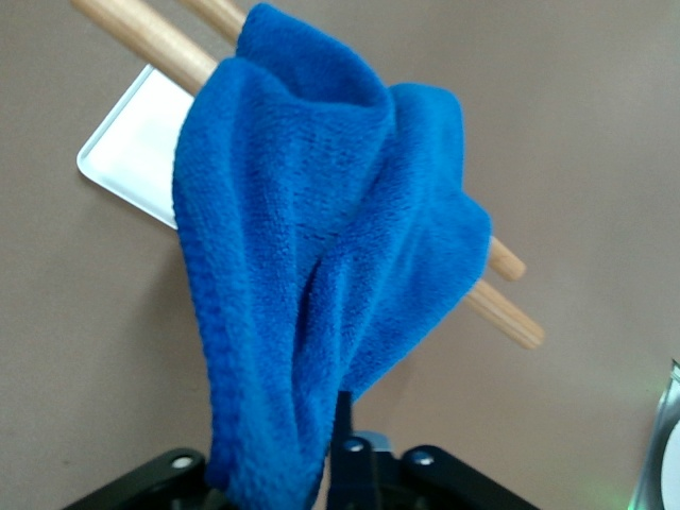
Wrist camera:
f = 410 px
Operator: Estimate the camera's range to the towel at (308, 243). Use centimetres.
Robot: 13.7 centimetres
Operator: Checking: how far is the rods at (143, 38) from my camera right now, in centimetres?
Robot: 12.9 centimetres
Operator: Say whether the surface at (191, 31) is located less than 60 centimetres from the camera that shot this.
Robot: yes
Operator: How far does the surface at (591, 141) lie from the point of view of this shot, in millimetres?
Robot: 444 millimetres
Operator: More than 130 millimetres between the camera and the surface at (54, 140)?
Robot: yes
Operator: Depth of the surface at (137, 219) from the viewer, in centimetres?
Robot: 24.8 centimetres
